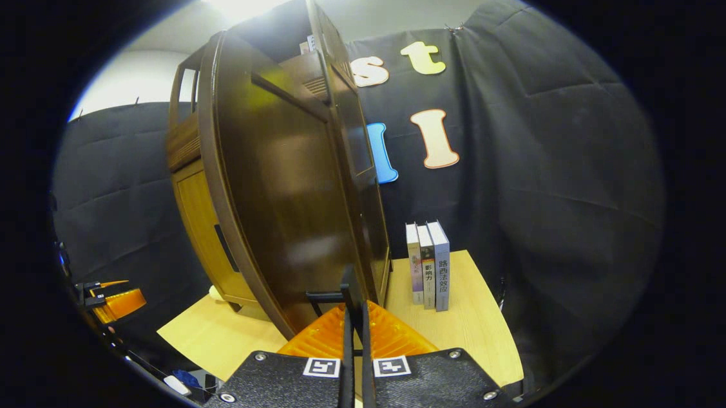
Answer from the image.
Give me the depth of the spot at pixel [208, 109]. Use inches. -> Roughly 2.9 in from the viewpoint.
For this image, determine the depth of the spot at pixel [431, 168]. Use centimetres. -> 87.4 cm or so.
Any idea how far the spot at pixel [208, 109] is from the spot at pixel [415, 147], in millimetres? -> Around 882 mm, point to point.
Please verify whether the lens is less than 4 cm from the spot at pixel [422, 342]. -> No
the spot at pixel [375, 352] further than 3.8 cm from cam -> Yes
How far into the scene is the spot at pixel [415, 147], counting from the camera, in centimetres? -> 86.7 cm, roughly.
